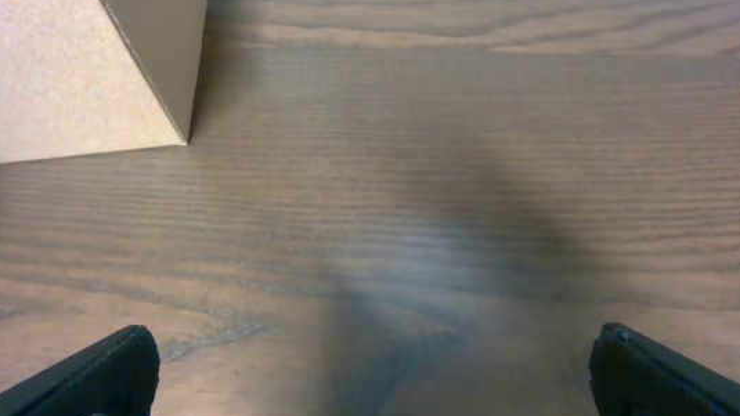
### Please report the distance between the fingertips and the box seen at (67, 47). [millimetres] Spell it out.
One hundred eighty-six millimetres

